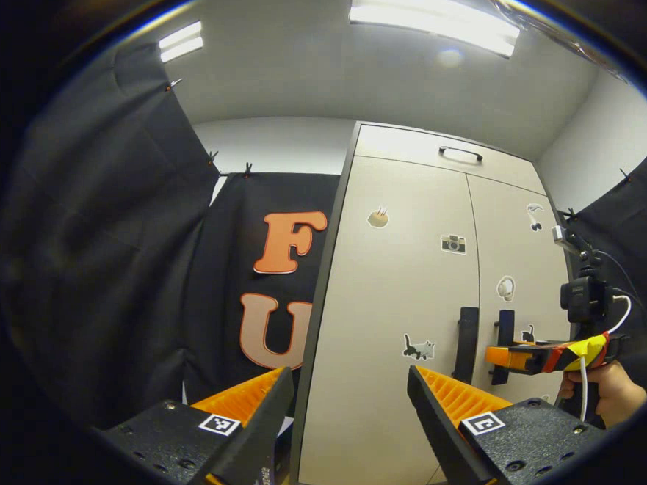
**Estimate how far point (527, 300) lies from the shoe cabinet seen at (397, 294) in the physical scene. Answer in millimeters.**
257 mm.

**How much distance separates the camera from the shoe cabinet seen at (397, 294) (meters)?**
0.332 m.

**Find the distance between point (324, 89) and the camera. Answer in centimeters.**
169.4 cm.

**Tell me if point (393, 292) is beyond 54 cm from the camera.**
Nope.

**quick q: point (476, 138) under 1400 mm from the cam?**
Nope.

